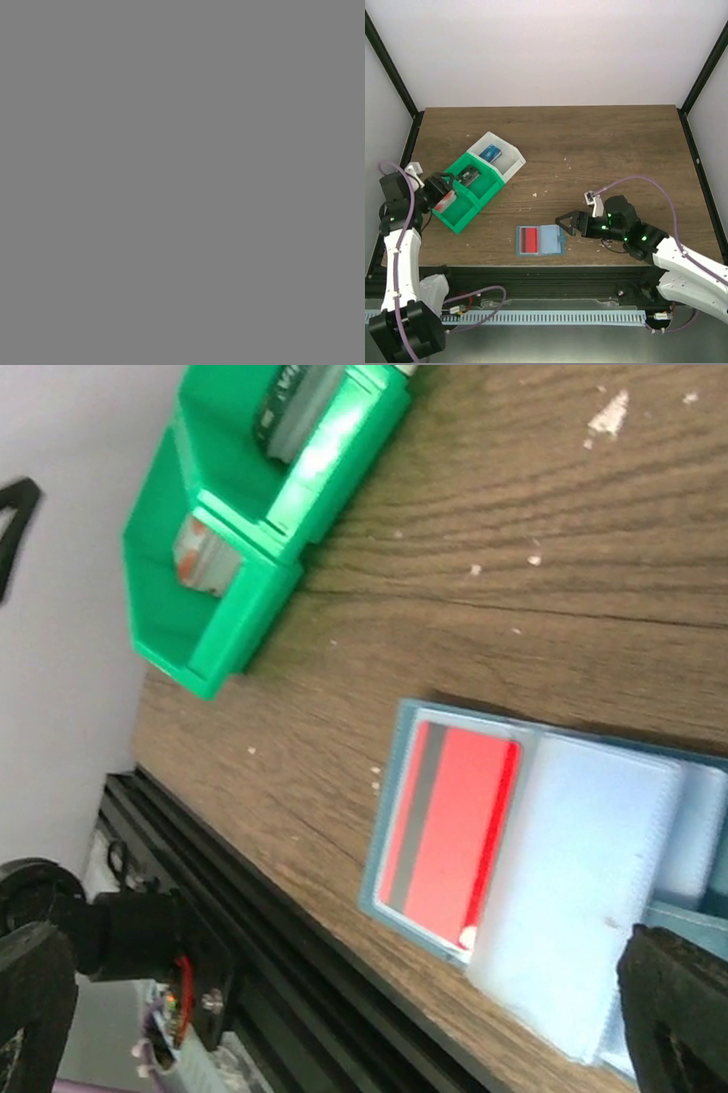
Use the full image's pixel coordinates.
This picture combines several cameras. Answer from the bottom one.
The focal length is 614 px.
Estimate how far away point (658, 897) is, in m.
0.179
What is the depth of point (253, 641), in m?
0.430
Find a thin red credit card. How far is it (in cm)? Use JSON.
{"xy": [449, 827], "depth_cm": 25.6}
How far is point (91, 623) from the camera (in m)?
0.676
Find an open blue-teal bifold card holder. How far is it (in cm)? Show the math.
Position in the image: (576, 884)
Endpoints: (543, 1040), (601, 738)
Size in the image = √((601 - 543)² + (1040 - 738)²) = 308 px
Real size ≈ 9.9 cm
Distance = focal length · real size / size in the image = 614 · 9.9 / 308 = 19.7 cm
